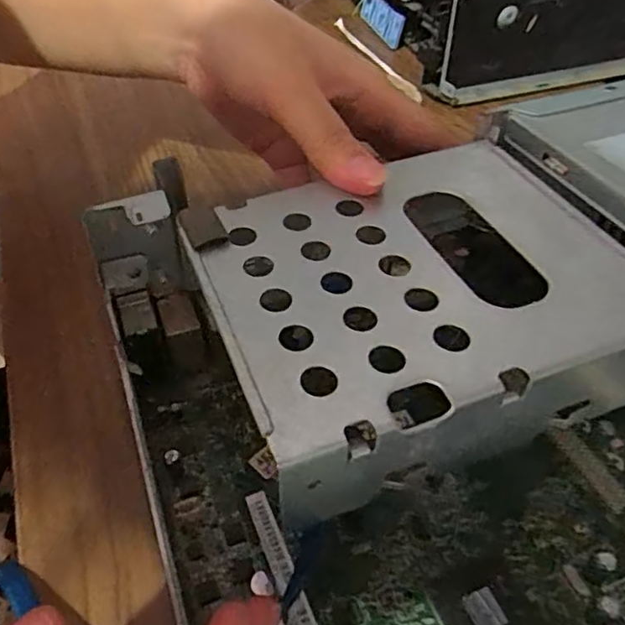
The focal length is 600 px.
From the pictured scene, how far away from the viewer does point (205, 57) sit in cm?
23.1

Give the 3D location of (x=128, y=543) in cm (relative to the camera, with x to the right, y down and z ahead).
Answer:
(-6.5, 7.8, 20.9)

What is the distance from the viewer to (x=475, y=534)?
21.1cm

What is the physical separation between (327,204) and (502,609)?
137 millimetres

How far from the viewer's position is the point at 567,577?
202mm

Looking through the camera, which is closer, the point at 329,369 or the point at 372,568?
the point at 329,369

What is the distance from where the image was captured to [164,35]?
24.5 centimetres

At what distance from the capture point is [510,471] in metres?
0.227

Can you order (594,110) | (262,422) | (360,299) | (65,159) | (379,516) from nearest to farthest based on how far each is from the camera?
(262,422) < (360,299) < (379,516) < (594,110) < (65,159)

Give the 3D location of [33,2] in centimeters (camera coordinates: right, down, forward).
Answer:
(-13.8, -15.3, 27.1)

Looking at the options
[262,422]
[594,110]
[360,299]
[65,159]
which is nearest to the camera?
[262,422]

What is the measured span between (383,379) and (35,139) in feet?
1.159

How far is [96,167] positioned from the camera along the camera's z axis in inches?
14.79

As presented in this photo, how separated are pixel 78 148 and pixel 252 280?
0.269 meters

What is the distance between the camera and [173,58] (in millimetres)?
249

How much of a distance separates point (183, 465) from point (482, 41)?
35.8cm

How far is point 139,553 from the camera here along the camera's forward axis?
0.680 feet

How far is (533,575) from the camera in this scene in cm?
20.3

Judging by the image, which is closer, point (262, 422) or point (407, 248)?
point (262, 422)

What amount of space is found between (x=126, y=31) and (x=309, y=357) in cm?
18.4

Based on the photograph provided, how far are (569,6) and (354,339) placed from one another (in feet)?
1.135

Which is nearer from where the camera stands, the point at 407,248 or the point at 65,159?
the point at 407,248

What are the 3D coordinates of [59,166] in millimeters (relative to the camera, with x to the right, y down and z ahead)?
(-170, -98, 379)
